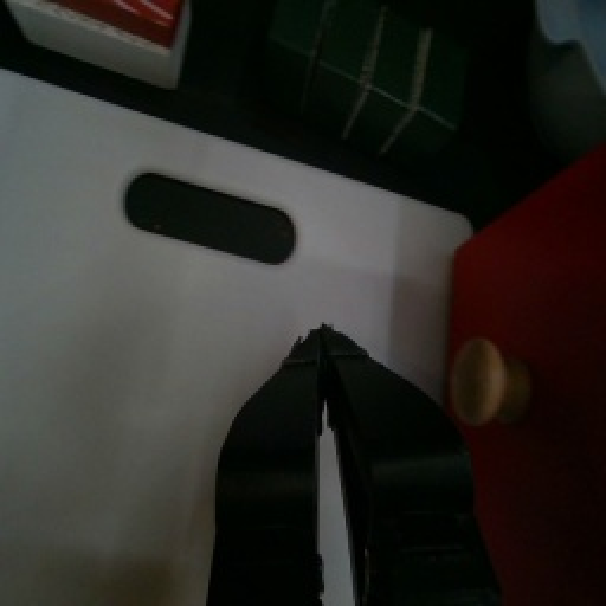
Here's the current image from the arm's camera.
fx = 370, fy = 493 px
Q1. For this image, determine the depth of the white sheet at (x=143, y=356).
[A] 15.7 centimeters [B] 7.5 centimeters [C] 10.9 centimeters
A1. [A]

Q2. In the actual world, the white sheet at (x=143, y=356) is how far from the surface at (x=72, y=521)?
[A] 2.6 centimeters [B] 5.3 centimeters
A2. [B]

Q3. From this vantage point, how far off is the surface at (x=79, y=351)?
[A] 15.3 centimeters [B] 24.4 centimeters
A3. [A]

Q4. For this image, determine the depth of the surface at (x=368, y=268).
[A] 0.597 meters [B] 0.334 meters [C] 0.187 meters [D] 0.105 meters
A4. [C]

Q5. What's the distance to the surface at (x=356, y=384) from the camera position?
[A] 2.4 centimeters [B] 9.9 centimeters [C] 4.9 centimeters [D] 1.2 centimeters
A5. [B]

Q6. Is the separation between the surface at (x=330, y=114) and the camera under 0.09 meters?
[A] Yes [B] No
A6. [B]

